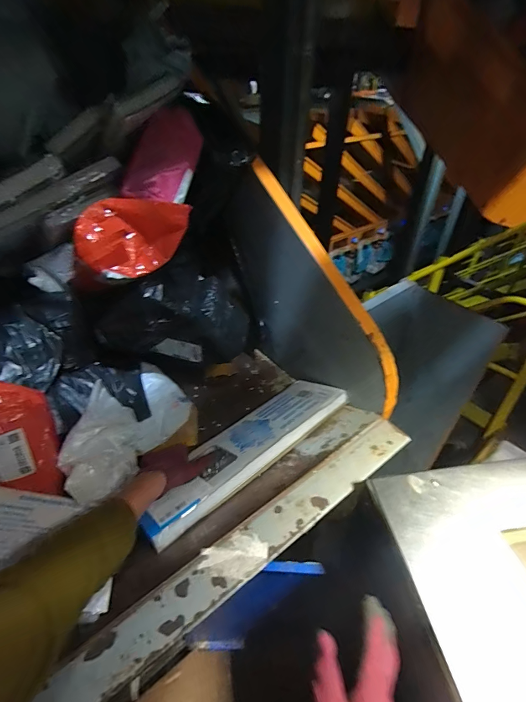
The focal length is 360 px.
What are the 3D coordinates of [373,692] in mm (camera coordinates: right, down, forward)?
(105, 323, 344)

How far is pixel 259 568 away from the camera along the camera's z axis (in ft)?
1.714

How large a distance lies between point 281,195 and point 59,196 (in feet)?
1.330

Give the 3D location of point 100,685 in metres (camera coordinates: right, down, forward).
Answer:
(-0.186, 0.384, 0.416)

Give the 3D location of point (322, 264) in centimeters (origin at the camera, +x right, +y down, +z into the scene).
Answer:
(12.1, -17.7, 74.3)

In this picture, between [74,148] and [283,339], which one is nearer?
[74,148]

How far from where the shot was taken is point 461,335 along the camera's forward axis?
4.447ft

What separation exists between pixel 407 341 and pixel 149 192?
117.0 centimetres

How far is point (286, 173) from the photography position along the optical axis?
84.0 cm

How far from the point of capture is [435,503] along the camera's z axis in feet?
1.831

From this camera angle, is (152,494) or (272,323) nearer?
(152,494)

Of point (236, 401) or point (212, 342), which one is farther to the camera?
point (236, 401)

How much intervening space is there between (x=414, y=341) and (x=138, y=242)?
117.3 cm

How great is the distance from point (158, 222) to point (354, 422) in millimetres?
531

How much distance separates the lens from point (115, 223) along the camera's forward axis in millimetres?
584

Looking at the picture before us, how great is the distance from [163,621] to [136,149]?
71.5 cm

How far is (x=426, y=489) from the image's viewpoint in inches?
22.68

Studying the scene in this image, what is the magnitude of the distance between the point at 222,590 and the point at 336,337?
548mm

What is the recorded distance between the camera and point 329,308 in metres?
0.827

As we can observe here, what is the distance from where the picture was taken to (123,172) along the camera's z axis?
24.79 inches

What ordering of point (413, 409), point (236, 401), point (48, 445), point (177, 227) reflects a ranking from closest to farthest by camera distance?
point (48, 445) < point (177, 227) < point (236, 401) < point (413, 409)

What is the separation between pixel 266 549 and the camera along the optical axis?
0.541 m

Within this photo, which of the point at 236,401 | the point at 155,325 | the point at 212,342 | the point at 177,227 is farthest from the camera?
the point at 236,401
